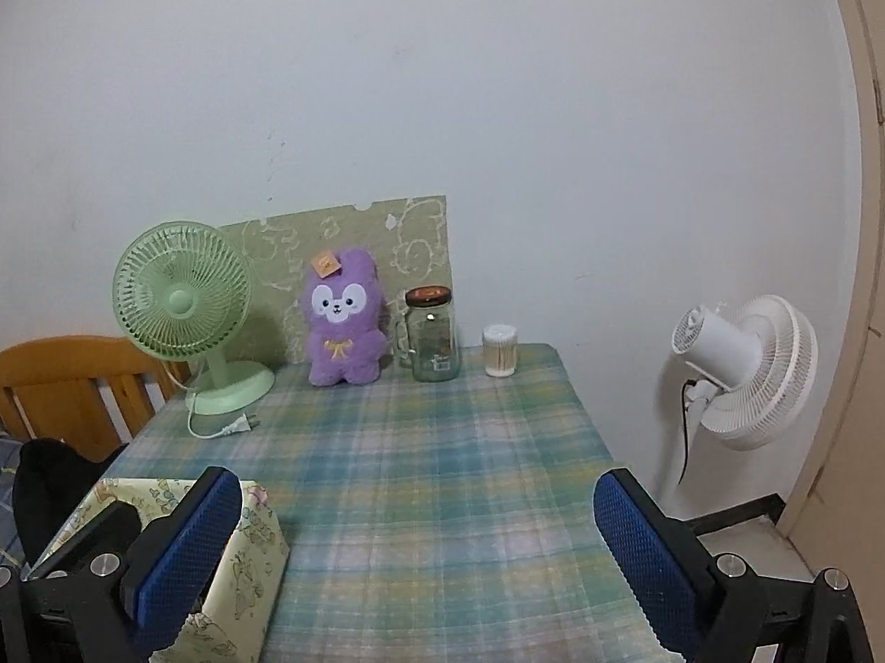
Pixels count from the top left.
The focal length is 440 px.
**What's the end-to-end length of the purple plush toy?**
My estimate is 22.1 centimetres.

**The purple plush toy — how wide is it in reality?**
roughly 12.2 centimetres

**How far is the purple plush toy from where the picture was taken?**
About 69.6 centimetres from the camera.

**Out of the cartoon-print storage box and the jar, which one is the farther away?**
That would be the jar.

